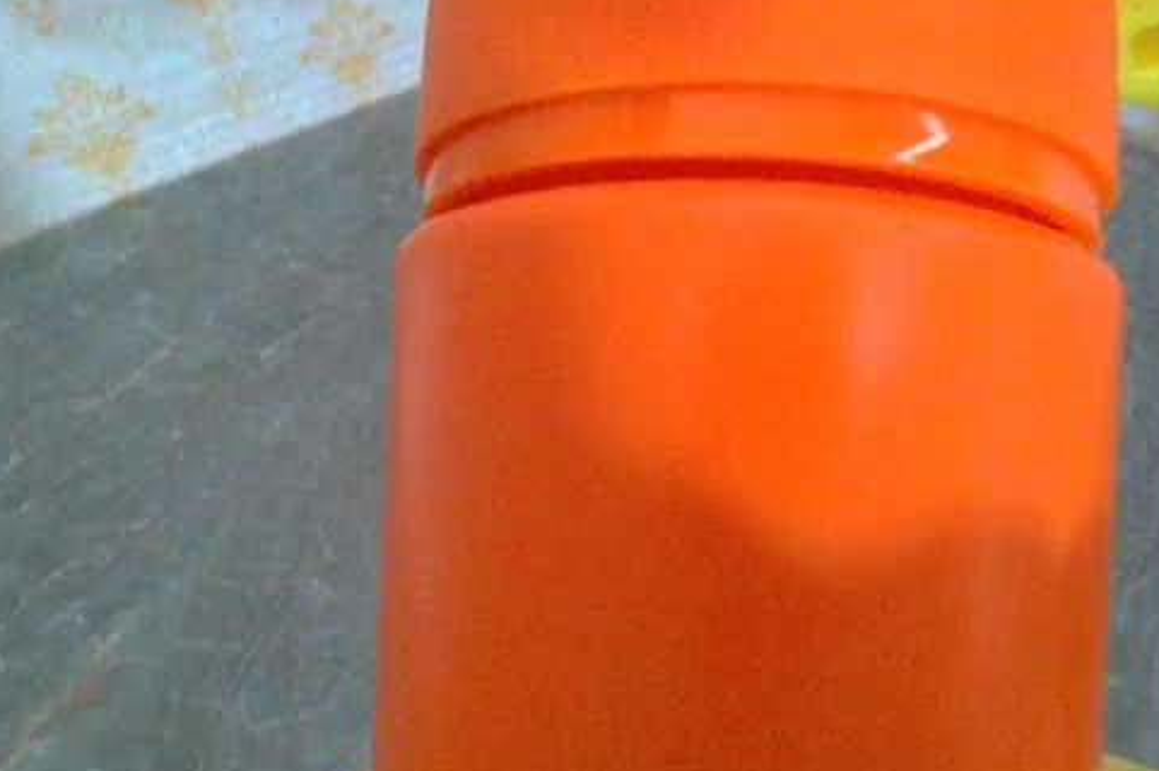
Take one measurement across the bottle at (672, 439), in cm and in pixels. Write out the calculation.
Real size ≈ 4.9 cm
Endpoints: (393, 427), (1115, 459)
Apparent size = sqrt((1115 - 393)^2 + (459 - 427)^2) = 723 px
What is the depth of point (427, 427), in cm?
6.2
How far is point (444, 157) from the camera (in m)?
0.064
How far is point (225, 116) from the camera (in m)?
0.499
